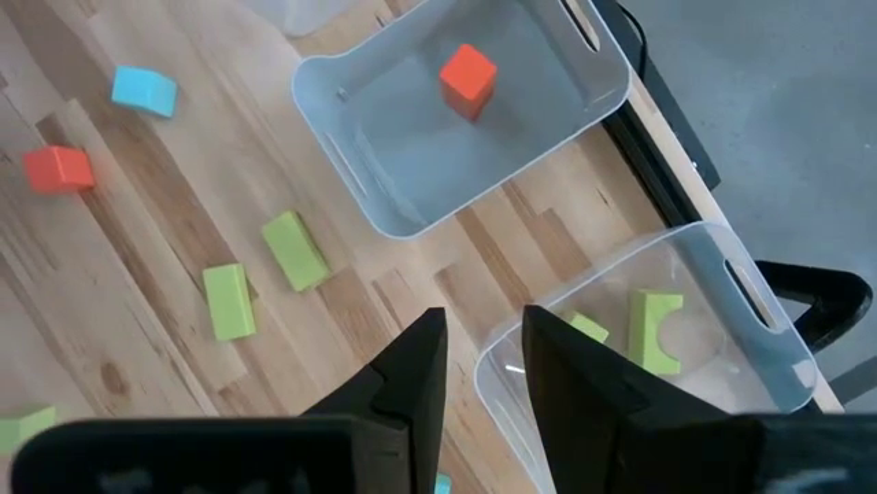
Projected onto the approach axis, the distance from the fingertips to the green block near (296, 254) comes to 0.249 meters.
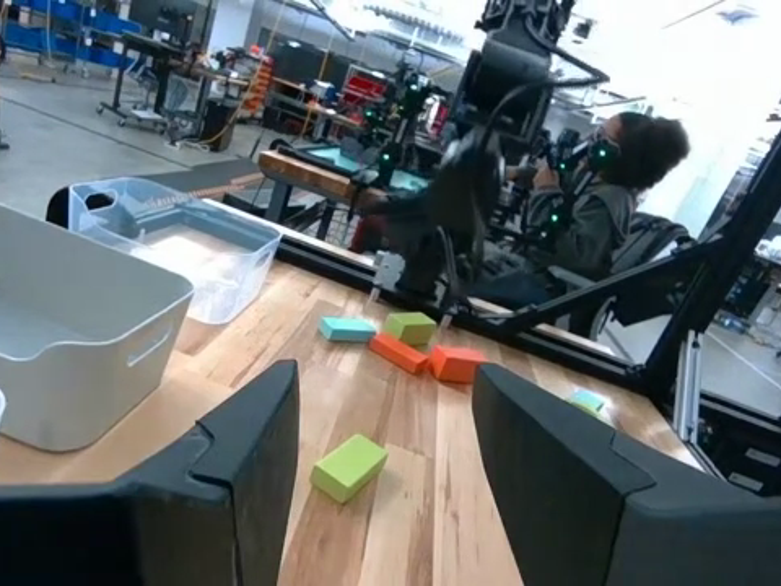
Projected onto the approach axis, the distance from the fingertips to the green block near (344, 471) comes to 0.194 meters.
